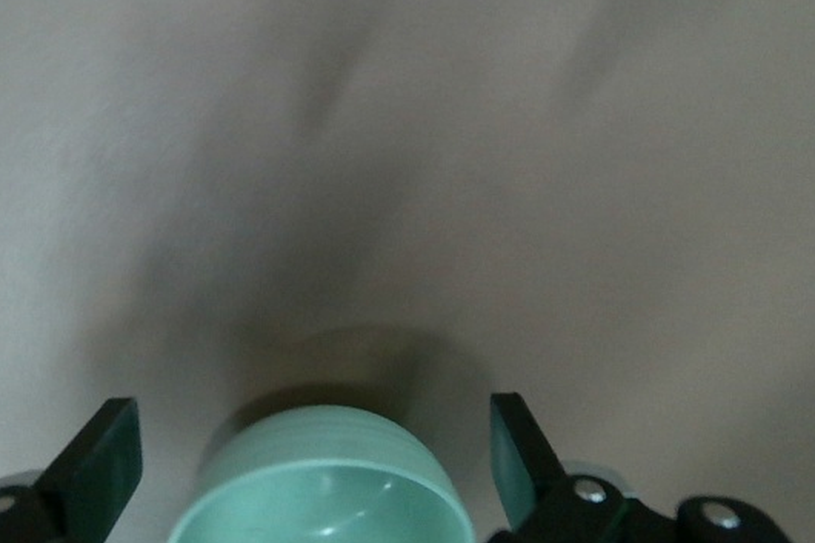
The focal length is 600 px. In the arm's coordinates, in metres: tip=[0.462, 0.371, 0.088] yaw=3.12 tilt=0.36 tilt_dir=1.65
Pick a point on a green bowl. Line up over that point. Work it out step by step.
Green bowl: pixel (325, 479)
Going straight down, the gripper lands at: (320, 229)
Offset right in the image ≈ -0.002 m
Offset up in the image ≈ -0.124 m
Image right, in the arm's axes = (cos(yaw), sin(yaw)) = (cos(3.12), sin(3.12)) = (-1.000, 0.022)
Image up, in the arm's axes = (-sin(yaw), cos(yaw)) = (-0.022, -1.000)
Move = offset right × image right + offset up × image up = -0.002 × (-1.000, 0.022) + (-0.124) × (-0.022, -1.000) = (0.005, 0.124) m
Goal = tip + move = (0.462, 0.371) + (0.005, 0.124) = (0.467, 0.495) m
Distance to move = √(0.005² + 0.124²) = 0.124 m
Lined up before the move (within 0.02 m)? 0.124 ≥ 0.02, so no
